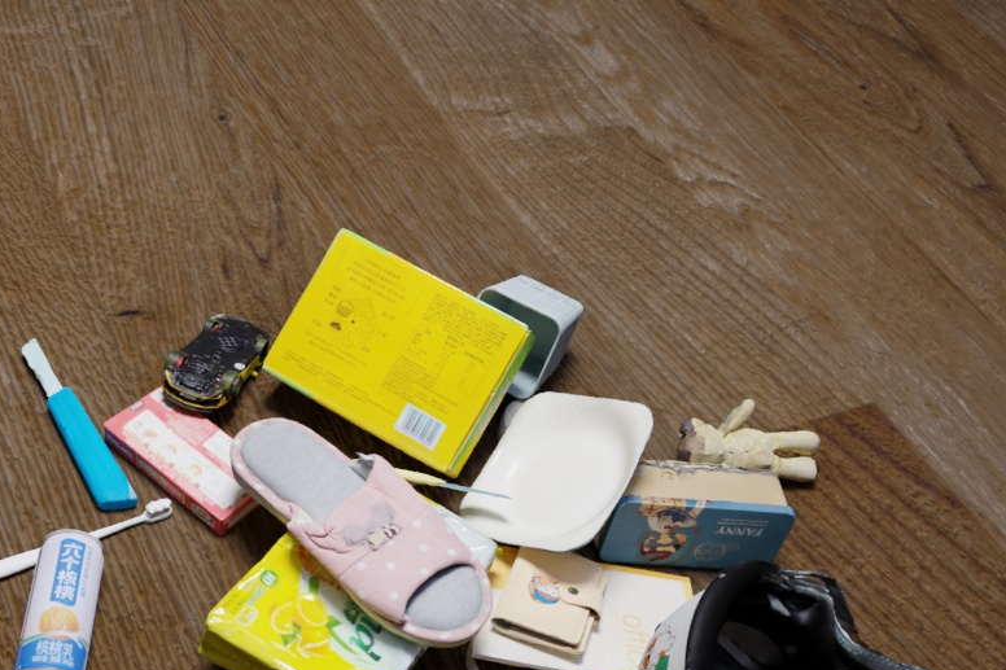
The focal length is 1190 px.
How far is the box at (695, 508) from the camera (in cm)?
109.9
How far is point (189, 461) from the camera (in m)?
1.072
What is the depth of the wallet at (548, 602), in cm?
102.8
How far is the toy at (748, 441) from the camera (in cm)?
118.9
